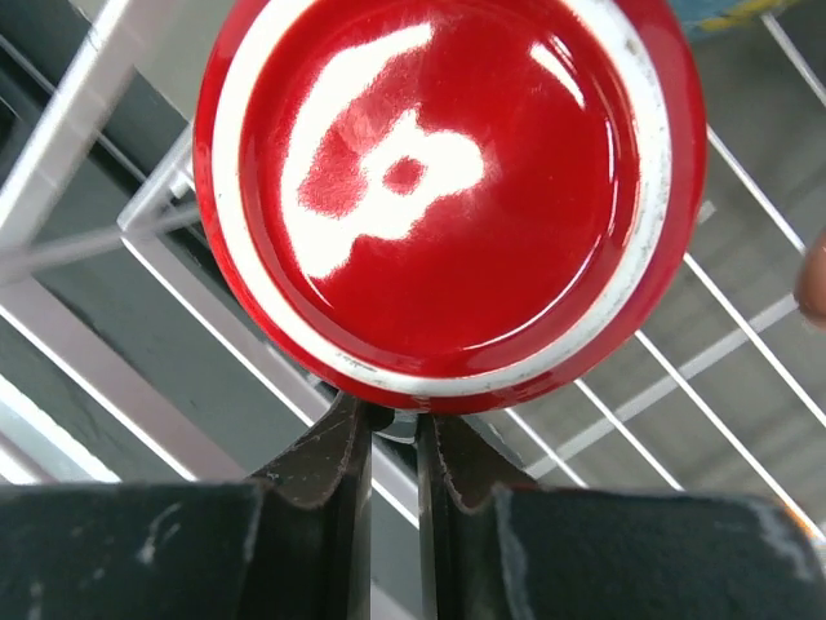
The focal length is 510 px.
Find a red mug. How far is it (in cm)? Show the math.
Pixel: (452, 187)
Edges: (201, 206), (697, 206)
Size in pixels = 697 - 201 = 496 px
Actual size ≈ 8.5 cm
Distance from the camera = focal length · actual size / size in pixels = 510 · 8.5 / 496 = 8.7 cm
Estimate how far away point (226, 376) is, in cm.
22.4
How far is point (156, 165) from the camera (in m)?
0.21
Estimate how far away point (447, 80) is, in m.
0.08
